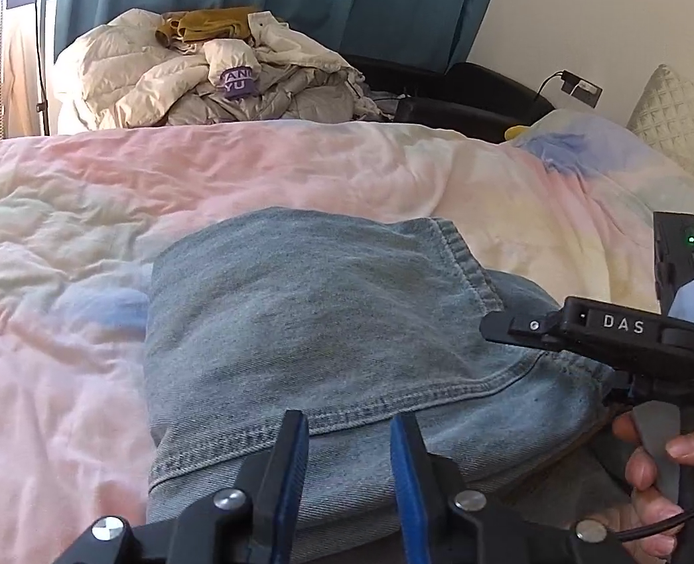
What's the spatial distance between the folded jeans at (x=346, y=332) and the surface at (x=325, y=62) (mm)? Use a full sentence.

The surface at (x=325, y=62) lies at a distance from the folded jeans at (x=346, y=332) of about 1011 mm.

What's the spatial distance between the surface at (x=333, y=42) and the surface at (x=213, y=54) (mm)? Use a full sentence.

The surface at (x=213, y=54) lies at a distance from the surface at (x=333, y=42) of about 679 mm.

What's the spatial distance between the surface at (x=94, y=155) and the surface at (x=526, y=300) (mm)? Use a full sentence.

The surface at (x=526, y=300) lies at a distance from the surface at (x=94, y=155) of about 503 mm.

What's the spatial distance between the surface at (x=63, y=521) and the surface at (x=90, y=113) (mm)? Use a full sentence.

The surface at (x=90, y=113) lies at a distance from the surface at (x=63, y=521) of about 944 mm.

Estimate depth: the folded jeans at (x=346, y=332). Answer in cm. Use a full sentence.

The distance from the camera to the folded jeans at (x=346, y=332) is 21.6 cm.

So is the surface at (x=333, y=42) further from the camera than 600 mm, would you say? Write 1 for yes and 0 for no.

1

